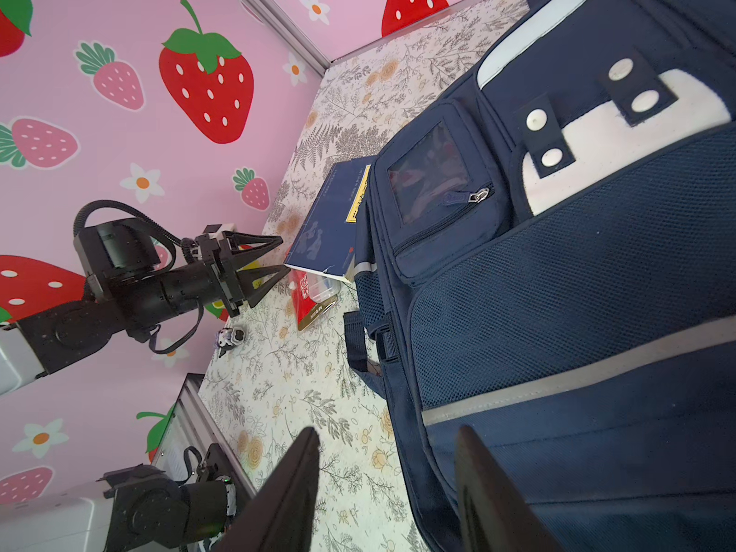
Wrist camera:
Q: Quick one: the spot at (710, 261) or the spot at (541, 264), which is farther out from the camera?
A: The spot at (541, 264)
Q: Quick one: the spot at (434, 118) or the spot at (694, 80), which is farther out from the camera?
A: The spot at (434, 118)
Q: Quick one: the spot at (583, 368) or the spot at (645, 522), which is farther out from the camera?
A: The spot at (583, 368)
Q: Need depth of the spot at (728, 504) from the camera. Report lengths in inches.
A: Around 4.1 inches
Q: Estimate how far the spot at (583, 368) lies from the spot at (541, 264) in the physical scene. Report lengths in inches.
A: Around 2.6 inches
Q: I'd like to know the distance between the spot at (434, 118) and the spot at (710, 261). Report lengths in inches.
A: Around 10.0 inches
